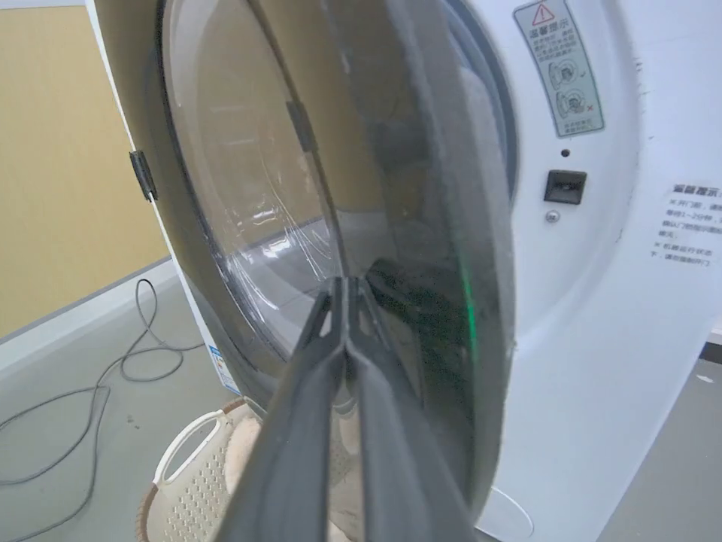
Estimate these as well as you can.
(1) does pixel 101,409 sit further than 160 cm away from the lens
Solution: No.
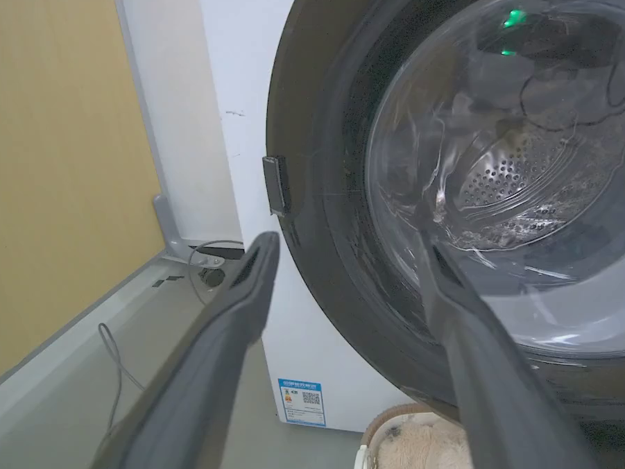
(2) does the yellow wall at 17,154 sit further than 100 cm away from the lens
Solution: No.
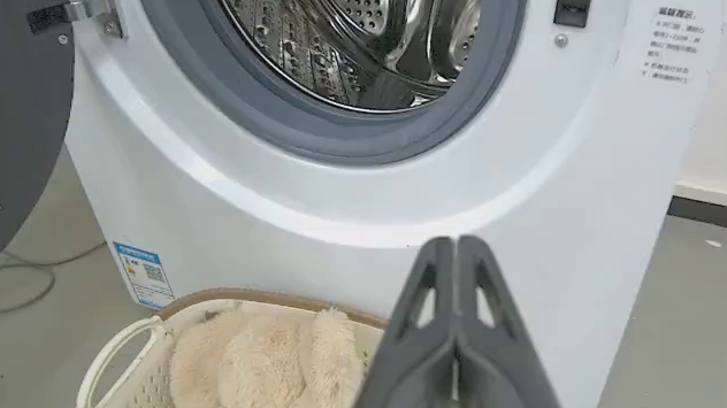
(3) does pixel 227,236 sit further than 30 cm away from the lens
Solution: Yes.
